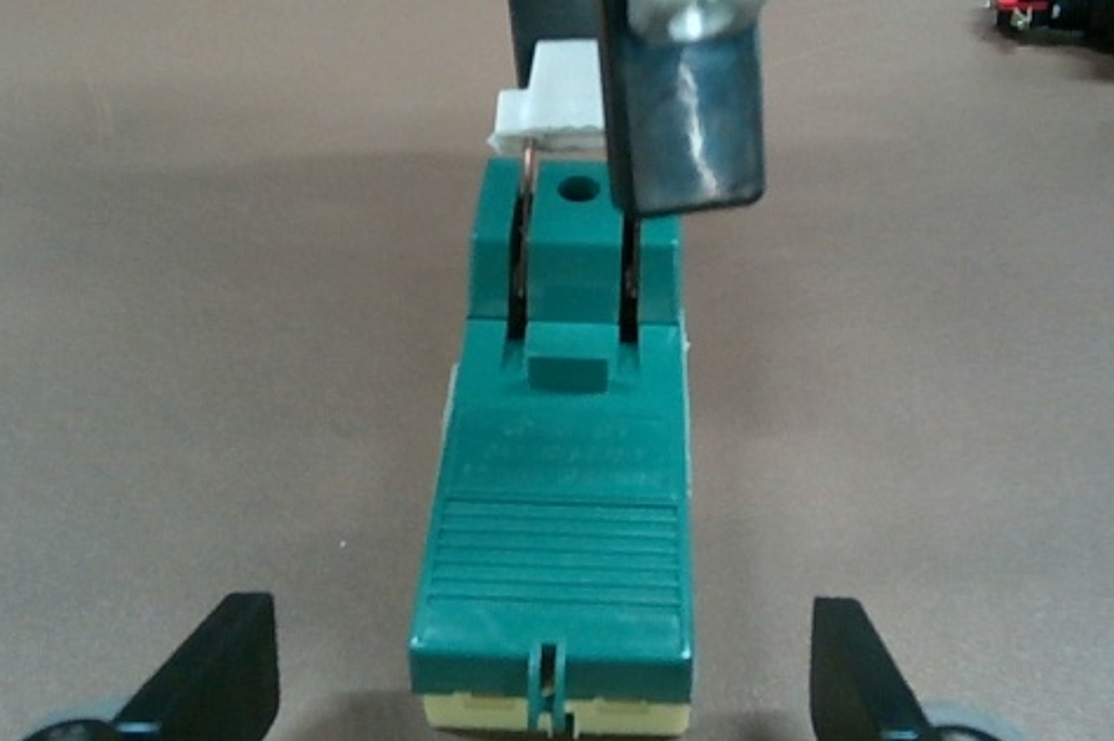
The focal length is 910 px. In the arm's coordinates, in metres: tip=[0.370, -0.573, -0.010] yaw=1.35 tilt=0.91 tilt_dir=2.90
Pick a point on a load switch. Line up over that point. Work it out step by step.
Load switch: at (557, 486)
Spot straight below the gripper: (543, 649)
Error right in the image ≈ 0.003 m
Error up in the image ≈ 0.012 m
Image right, in the arm's axes = (cos(yaw), sin(yaw)) = (cos(1.35), sin(1.35)) = (0.219, 0.976)
Image up, in the arm's axes = (-sin(yaw), cos(yaw)) = (-0.976, 0.219)
Move = error right · image right + error up · image up = 0.003 · (0.219, 0.976) + 0.012 · (-0.976, 0.219) = (-0.011, 0.006) m
Target = tip + move = (0.370, -0.573) + (-0.011, 0.006) = (0.359, -0.567) m
Distance to move = √((-0.011)² + 0.006²) = 0.013 m
Lined up already (within 0.02 m)? 0.013 < 0.02, so yes
